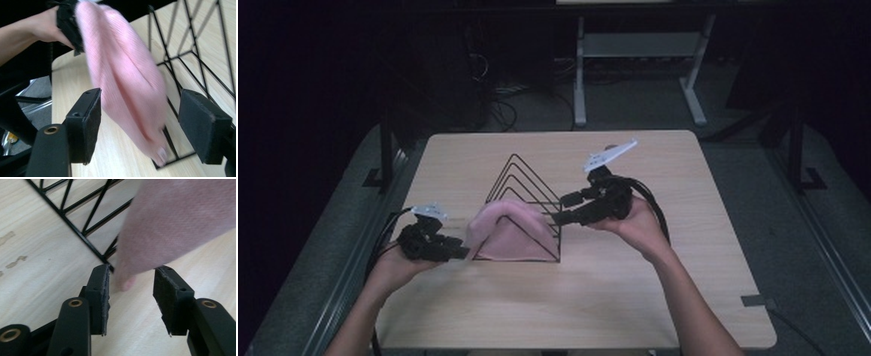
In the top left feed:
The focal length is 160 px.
Operator: Can you tell me which is farther away, the spot at pixel (32, 65) or the spot at pixel (14, 27)?
Robot: the spot at pixel (32, 65)
Operator: the spot at pixel (68, 76) further than 0.6 m from cam
Reply YES or NO.
Robot: NO
Operator: is the spot at pixel (219, 36) closer than 0.2 m to the camera
Reply YES or NO.
Robot: NO
Operator: Can you see whether the spot at pixel (36, 85) or the spot at pixel (193, 111) is farther from the camera?
Robot: the spot at pixel (36, 85)
Operator: How far is the spot at pixel (187, 108) from where the picture was taken? No need to be exact.
Robot: 0.09 m
Operator: I'm wondering how far the spot at pixel (193, 111) is from the spot at pixel (68, 76). No need to be exact.
Robot: 0.38 m
